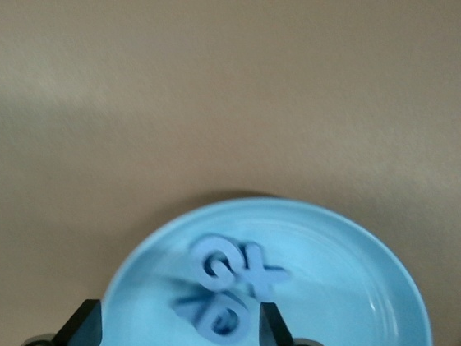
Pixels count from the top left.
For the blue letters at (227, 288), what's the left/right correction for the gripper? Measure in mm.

right 27 mm

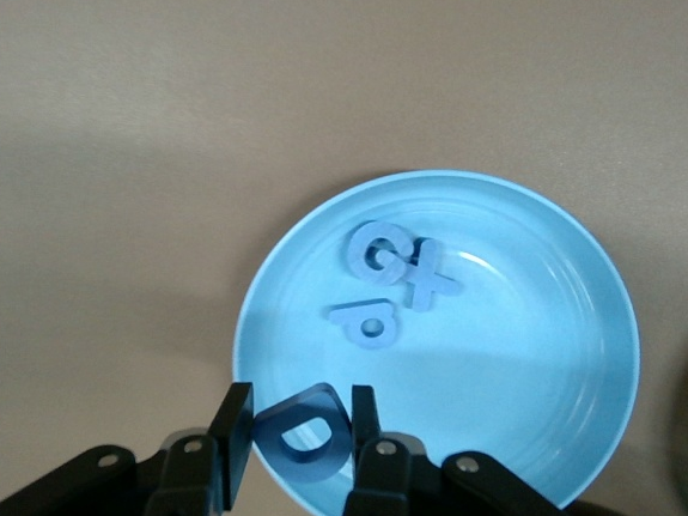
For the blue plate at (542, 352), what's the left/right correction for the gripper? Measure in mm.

right 123 mm

